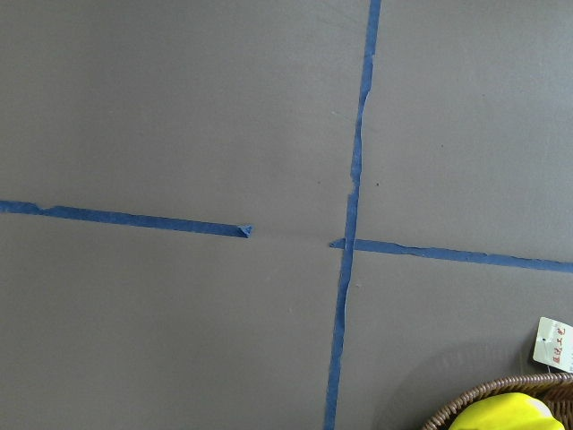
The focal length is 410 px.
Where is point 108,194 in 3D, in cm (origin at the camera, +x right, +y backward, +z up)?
(-15.3, -35.5, 1.6)

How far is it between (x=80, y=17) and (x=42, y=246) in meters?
0.20

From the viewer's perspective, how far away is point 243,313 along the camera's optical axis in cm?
36.3

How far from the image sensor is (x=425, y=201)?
386 millimetres

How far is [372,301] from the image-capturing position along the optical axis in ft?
1.23

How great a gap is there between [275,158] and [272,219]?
0.06 metres

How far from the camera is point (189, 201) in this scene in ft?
1.19

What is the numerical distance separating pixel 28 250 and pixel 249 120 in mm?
217

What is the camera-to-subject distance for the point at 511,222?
0.40m

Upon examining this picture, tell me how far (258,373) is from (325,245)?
0.13 meters

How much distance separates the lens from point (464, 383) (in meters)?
0.38

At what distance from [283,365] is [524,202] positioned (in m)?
0.28

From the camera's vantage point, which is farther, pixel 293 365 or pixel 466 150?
pixel 466 150

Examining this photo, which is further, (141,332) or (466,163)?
(466,163)

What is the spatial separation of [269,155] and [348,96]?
3.65 inches

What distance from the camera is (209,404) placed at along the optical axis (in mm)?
357

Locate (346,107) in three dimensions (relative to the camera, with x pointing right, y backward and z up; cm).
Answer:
(5.5, -38.2, 9.8)

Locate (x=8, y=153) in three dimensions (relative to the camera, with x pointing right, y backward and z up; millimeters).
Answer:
(-235, -347, 50)

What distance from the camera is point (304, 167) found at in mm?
375

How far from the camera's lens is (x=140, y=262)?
1.166ft

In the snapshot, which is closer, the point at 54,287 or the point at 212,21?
the point at 54,287
